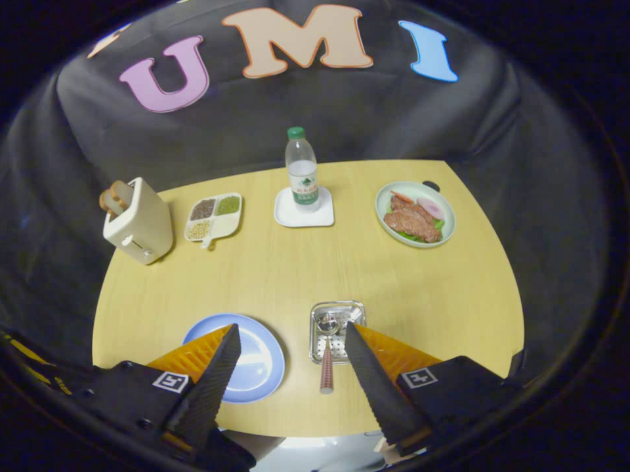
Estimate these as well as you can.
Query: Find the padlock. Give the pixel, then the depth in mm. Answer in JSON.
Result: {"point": null, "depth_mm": null}
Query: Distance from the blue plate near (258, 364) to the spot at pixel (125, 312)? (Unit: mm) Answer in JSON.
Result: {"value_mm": 399}
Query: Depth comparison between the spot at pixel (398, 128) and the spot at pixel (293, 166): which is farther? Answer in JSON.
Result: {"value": "spot at pixel (398, 128)"}
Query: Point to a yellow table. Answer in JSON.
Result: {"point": [277, 275]}
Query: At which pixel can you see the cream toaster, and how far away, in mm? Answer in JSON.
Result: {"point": [138, 223], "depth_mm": 358}
